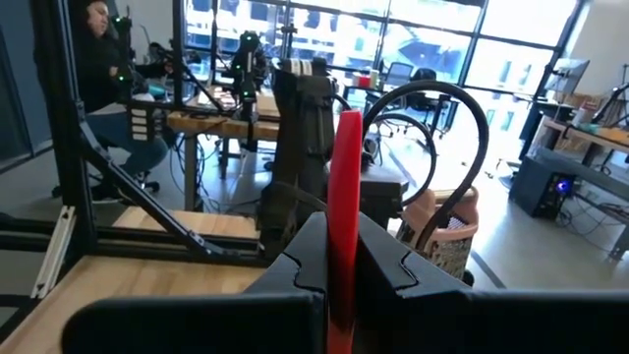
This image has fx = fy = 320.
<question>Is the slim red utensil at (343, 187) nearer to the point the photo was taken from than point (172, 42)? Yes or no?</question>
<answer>Yes.</answer>
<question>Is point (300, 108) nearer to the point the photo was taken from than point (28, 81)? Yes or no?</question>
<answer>Yes.</answer>
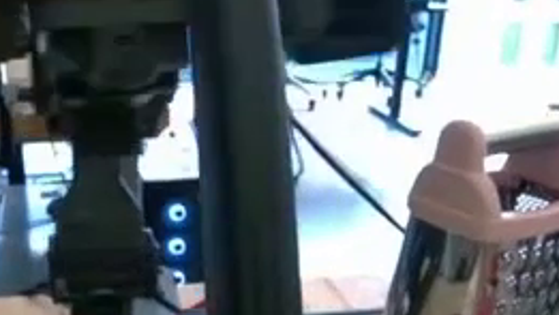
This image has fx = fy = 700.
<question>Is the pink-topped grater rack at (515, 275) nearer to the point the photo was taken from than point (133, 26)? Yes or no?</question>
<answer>No.</answer>
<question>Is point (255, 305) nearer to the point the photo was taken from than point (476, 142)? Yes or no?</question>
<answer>Yes.</answer>
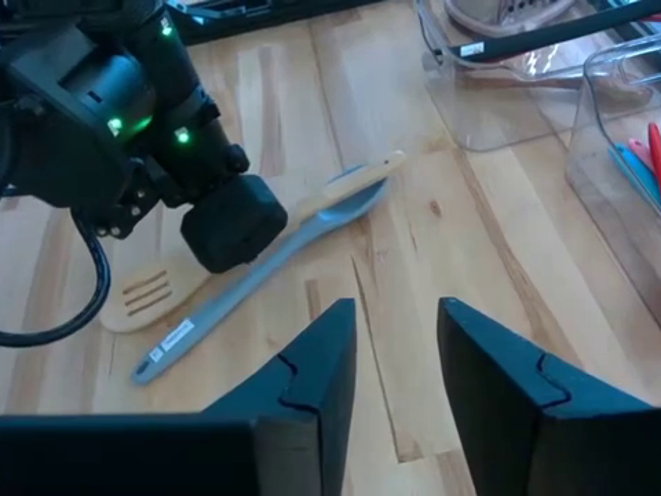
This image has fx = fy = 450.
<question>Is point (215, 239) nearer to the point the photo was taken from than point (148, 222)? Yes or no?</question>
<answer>Yes.</answer>
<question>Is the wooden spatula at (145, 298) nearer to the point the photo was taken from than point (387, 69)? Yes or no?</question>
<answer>Yes.</answer>
